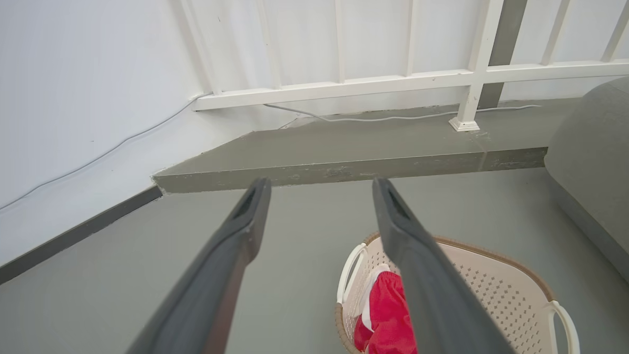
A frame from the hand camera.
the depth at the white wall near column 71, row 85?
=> 57.7 cm
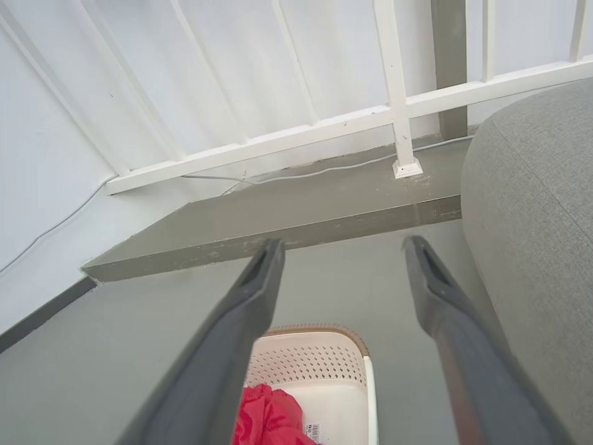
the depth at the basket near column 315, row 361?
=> 48.6 cm
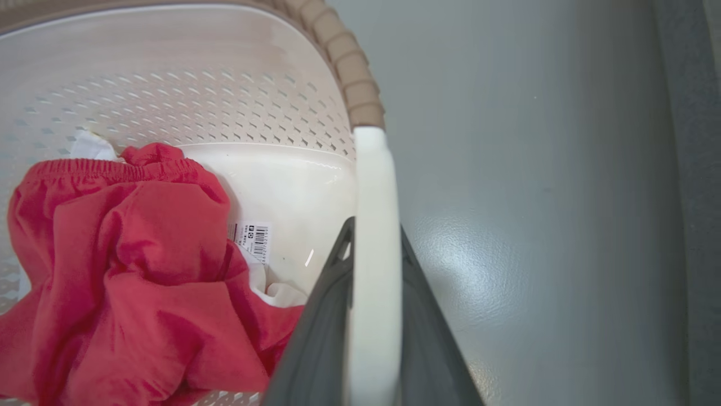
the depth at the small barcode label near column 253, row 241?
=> 21.5 cm
